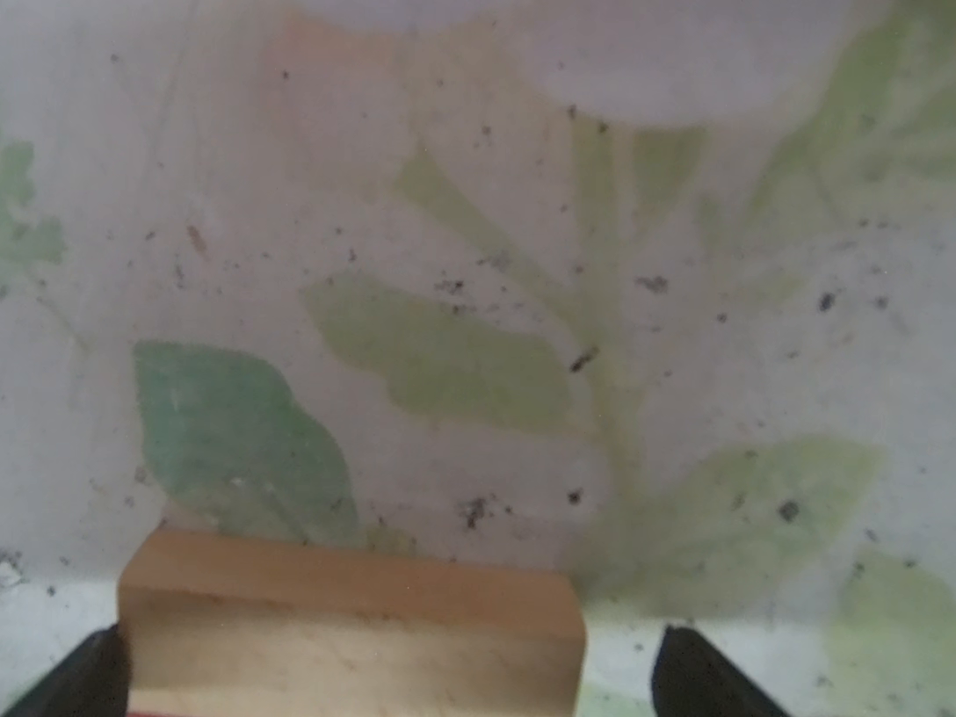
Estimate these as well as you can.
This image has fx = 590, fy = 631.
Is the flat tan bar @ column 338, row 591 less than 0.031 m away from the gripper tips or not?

yes

